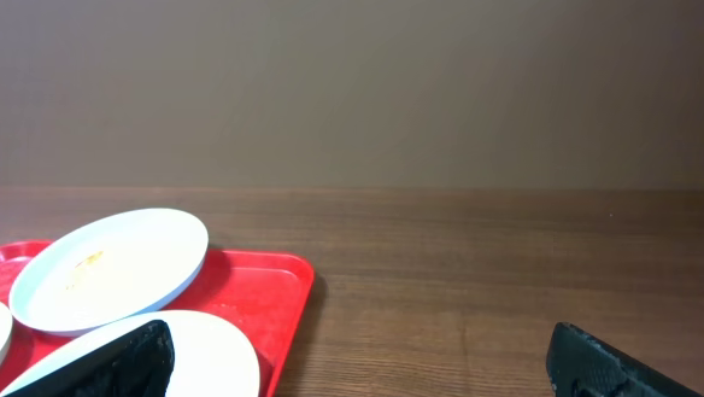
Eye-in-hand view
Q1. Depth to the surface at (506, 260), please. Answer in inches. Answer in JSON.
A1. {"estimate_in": 17.2}

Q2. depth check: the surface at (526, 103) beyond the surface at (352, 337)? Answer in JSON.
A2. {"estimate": true}

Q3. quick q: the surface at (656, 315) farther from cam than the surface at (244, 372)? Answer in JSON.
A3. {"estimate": true}

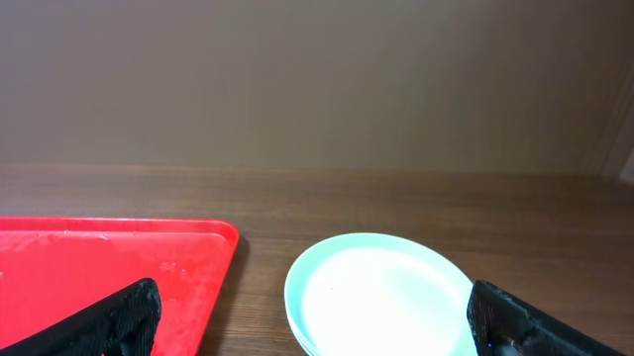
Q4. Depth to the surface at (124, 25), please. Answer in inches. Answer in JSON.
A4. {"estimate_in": 21.0}

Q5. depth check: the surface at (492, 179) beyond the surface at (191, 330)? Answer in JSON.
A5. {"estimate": true}

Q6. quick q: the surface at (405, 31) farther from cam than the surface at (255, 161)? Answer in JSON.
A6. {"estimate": false}

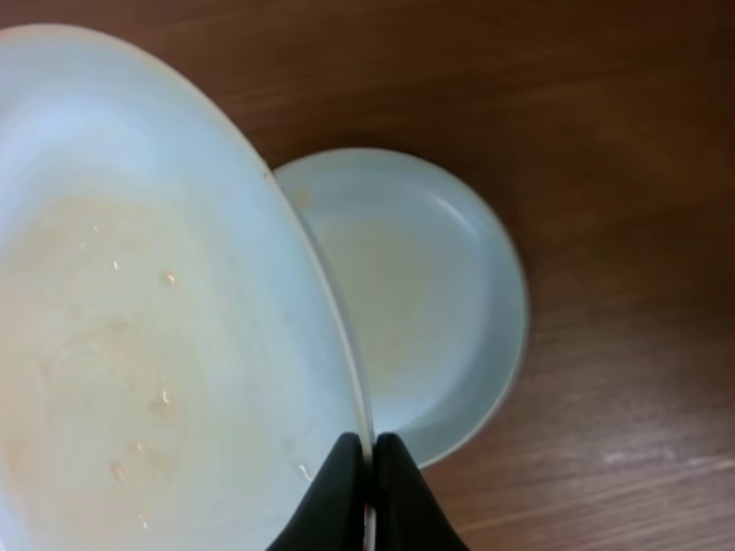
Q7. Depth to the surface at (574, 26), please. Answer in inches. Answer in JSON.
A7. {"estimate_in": 11.6}

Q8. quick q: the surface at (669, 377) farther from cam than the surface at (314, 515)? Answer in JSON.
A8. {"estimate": true}

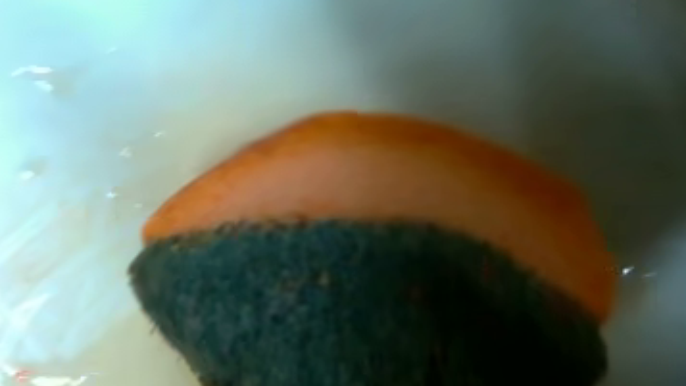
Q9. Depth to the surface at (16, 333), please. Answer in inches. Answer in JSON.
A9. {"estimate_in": 3.5}

